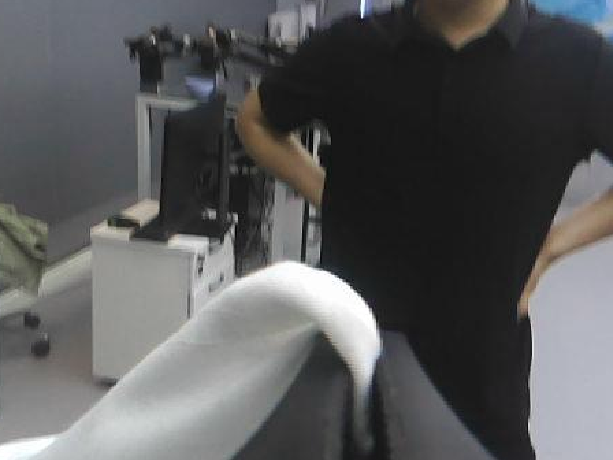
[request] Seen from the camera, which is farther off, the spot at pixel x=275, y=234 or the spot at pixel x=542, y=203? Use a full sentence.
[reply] Seen from the camera, of the spot at pixel x=275, y=234 and the spot at pixel x=542, y=203 the further one is the spot at pixel x=275, y=234.
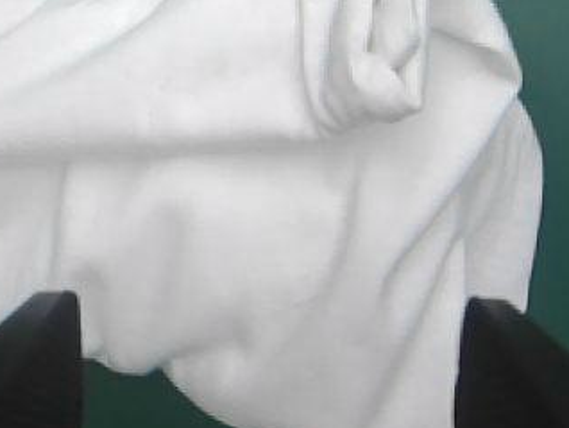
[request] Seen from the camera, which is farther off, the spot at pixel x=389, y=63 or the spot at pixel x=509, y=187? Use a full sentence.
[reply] Seen from the camera, of the spot at pixel x=389, y=63 and the spot at pixel x=509, y=187 the further one is the spot at pixel x=509, y=187.
